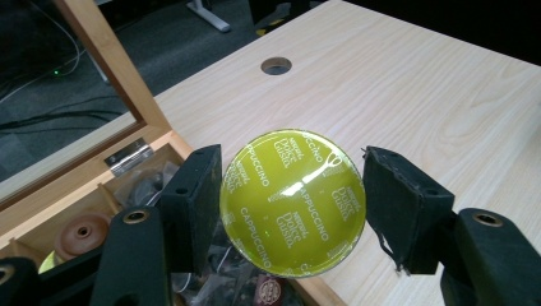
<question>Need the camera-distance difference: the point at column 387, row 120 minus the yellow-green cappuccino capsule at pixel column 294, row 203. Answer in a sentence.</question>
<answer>The additional distance from the camera to the point at column 387, row 120, beyond the yellow-green cappuccino capsule at pixel column 294, row 203, is 26.4 cm.</answer>
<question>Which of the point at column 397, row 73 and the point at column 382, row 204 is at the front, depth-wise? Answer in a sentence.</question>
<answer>Between the point at column 397, row 73 and the point at column 382, row 204, the one that comes first in depth is the point at column 382, row 204.</answer>
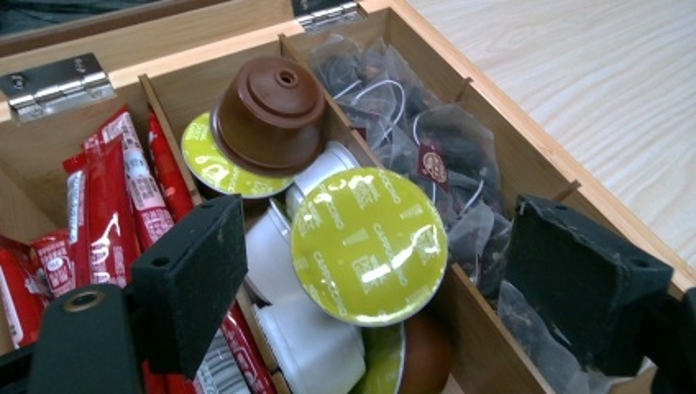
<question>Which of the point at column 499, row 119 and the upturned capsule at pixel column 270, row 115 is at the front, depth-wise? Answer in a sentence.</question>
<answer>Between the point at column 499, row 119 and the upturned capsule at pixel column 270, row 115, the one that comes first in depth is the upturned capsule at pixel column 270, row 115.</answer>
